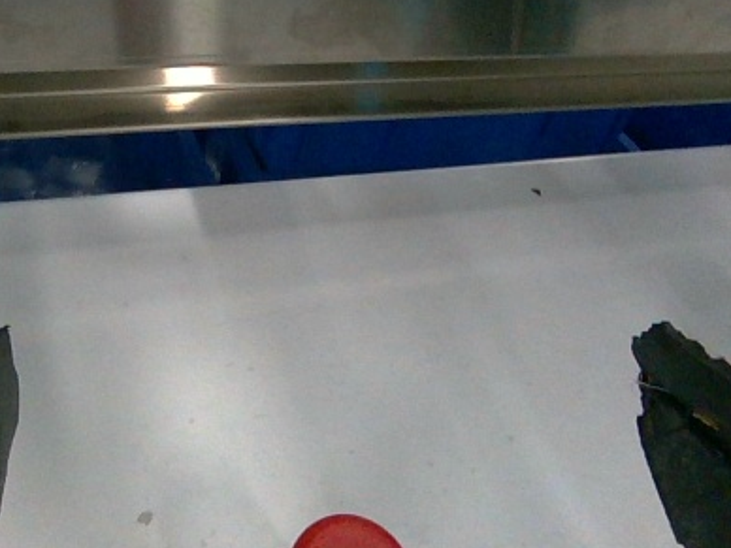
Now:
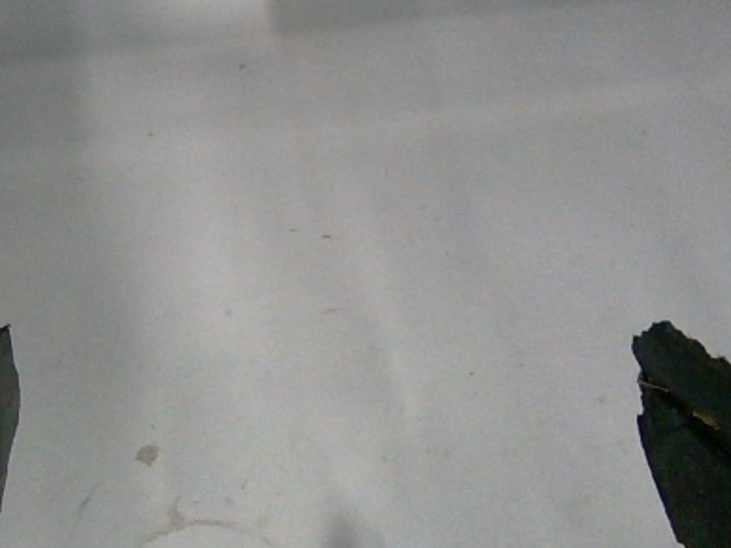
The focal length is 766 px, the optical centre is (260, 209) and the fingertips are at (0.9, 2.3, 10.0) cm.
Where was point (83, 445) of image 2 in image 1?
[99, 515]
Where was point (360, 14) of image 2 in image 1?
[260, 223]
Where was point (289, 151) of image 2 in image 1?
[222, 313]
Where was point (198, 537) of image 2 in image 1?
out of view
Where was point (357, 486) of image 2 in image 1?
[287, 529]
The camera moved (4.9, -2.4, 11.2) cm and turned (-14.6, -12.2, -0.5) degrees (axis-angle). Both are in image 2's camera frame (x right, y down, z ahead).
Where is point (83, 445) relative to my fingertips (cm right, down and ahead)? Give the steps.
In image 1: (99, 515)
Lens distortion: small
With the camera's turn undone = (99, 515) rotated by (14.6, 12.2, 0.5) degrees = (268, 300)
Parallax in x = 268 - 83 = 185 px
Pixels from centre = 268 - 260 = 8 px
Depth = (focal length × move right - pixels from centre × move ahead) / parallax = (766 × 4.9 - 8 × 11.2) / 185 = (3753.4 - 89.6) / 185 = 3663.8 / 185 = 19.8 cm
Right of the camera = (x - centre x) × depth / focal length = (83 - 260) × 19.8 / 766 = -4.6 cm
Down from the camera = (y - centre y) × depth / focal length = (445 - 209) × 19.8 / 766 = 6.1 cm
Offset = (right, down, depth) - fingertips = (-4.6, 6.1, 19.8) - (0.9, 2.3, 10.0) = (-5.5, 3.8, 9.8) cm
Between the fingers? no
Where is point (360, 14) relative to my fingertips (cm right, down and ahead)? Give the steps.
In image 1: (260, 223)
Lens distortion: small
With the camera's turn undone = (260, 223) rotated by (14.6, 12.2, 0.5) degrees = (430, 22)
Parallax in x = 430 - 360 = 70 px
Pixels from centre = 430 - 260 = 170 px
Depth = (focal length × move right - pixels from centre × move ahead) / parallax = (766 × 4.9 - 170 × 11.2) / 70 = (3753.4 - 1904) / 70 = 1849.4 / 70 = 26.4 cm
Right of the camera = (x - centre x) × depth / focal length = (360 - 260) × 26.4 / 766 = 3.4 cm
Down from the camera = (y - centre y) × depth / focal length = (14 - 209) × 26.4 / 766 = -6.7 cm
Offset = (right, down, depth) - fingertips = (3.4, -6.7, 26.4) - (0.9, 2.3, 10.0) = (2.5, -9.0, 16.4) cm
Between the fingers? no
